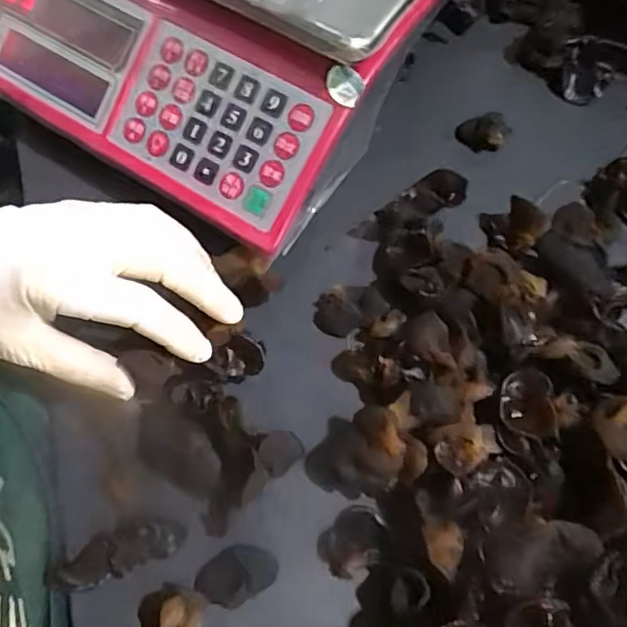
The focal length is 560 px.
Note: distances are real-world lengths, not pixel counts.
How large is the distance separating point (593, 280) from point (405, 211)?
111mm

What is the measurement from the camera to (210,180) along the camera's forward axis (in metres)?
0.318

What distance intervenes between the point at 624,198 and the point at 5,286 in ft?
1.125

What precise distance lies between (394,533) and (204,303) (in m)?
0.156

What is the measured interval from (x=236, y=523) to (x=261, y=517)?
0.044 feet

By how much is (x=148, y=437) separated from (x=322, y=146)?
0.182 m

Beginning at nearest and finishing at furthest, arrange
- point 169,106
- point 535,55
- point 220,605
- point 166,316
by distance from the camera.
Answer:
point 166,316 → point 220,605 → point 169,106 → point 535,55

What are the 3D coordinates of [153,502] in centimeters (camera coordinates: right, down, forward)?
(-8.4, 9.9, 29.4)

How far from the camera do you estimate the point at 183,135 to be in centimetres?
32.1

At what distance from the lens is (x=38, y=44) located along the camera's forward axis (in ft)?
1.126

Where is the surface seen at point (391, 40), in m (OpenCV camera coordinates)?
(0.040, -0.141, 0.287)

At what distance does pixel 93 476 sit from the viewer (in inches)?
11.33

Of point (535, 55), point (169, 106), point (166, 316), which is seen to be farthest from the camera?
point (535, 55)

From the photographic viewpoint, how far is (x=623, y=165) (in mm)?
341

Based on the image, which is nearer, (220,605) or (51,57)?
(220,605)

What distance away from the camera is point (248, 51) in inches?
12.10

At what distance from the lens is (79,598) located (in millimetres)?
280

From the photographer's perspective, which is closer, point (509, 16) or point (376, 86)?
point (376, 86)

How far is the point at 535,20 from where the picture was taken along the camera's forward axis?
396 mm

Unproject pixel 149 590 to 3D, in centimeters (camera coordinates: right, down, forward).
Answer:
(-8.4, 14.2, 28.7)

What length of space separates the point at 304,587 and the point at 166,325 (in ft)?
0.502

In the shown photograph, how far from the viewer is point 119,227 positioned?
0.894 feet

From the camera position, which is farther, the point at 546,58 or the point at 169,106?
the point at 546,58
